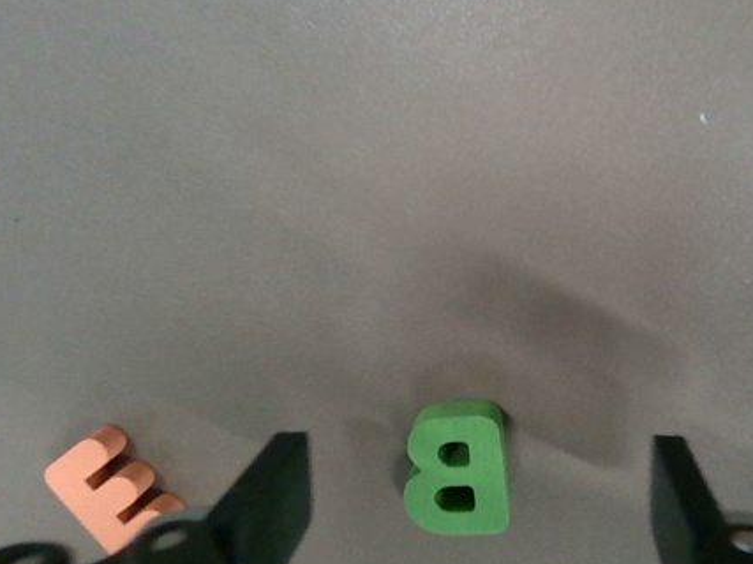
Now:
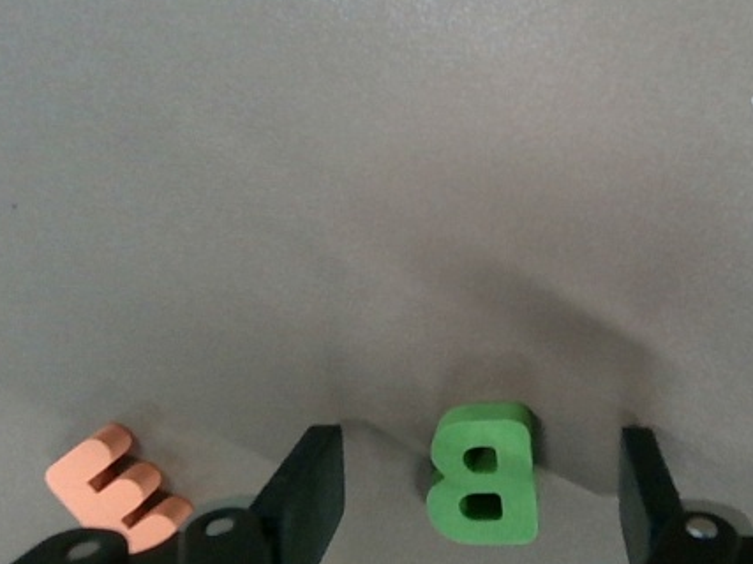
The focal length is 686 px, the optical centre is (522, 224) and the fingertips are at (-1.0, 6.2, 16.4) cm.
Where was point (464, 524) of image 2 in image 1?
[439, 515]
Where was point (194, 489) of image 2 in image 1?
[186, 486]
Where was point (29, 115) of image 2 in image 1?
[30, 135]
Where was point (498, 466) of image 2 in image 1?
[470, 460]
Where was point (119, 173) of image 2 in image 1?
[114, 189]
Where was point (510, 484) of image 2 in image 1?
[483, 477]
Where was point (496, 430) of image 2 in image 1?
[468, 426]
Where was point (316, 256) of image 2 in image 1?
[300, 264]
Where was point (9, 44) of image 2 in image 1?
[12, 69]
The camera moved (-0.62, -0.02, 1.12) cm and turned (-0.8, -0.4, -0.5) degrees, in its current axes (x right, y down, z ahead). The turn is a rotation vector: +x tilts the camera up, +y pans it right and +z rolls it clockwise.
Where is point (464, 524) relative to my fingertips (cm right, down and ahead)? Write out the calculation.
Same point in image 1: (439, 515)
Lens distortion: small
With the camera's turn undone = (439, 515) rotated by (0.8, 0.4, 0.5) degrees = (442, 503)
Shift in x = 442 - 464 = -22 px
Pixels from centre = 442 - 522 = -80 px
Depth = (focal length * move right - pixels from centre * move ahead) / shift = (686 * (-0.62) - (-80) * 1.12) / (-22) = (-425.32 - (-89.6)) / (-22) = -335.72 / (-22) = 15.3 cm
Right of the camera = (x - centre x) * depth / focal length = (464 - 522) * 15.3 / 686 = -1.3 cm
Down from the camera = (y - centre y) * depth / focal length = (524 - 224) * 15.3 / 686 = 6.7 cm
Offset = (right, down, depth) - fingertips = (-1.3, 6.7, 15.3) - (-1.0, 6.2, 16.4) = (-0.3, 0.5, -1.1) cm
Would closing now pinch that exact spot? yes
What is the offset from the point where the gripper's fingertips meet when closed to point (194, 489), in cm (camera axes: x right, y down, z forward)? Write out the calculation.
Same point in image 1: (186, 486)
Lens distortion: small
With the camera's turn undone = (186, 486) rotated by (0.8, 0.4, 0.5) degrees = (191, 471)
Shift in y = 471 - 489 = -18 px
Pixels from centre = 471 - 224 = 247 px
Depth = (focal length * move down - pixels from centre * move ahead) / shift = (686 * (-0.02) - 247 * 1.12) / (-18) = (-13.72 - 276.64) / (-18) = -290.36 / (-18) = 16.1 cm
Right of the camera = (x - centre x) * depth / focal length = (194 - 522) * 16.1 / 686 = -7.7 cm
Down from the camera = (y - centre y) * depth / focal length = (489 - 224) * 16.1 / 686 = 6.2 cm
Offset = (right, down, depth) - fingertips = (-7.7, 6.2, 16.1) - (-1.0, 6.2, 16.4) = (-6.7, 0.0, -0.3) cm
Would closing now pinch that exact spot? no
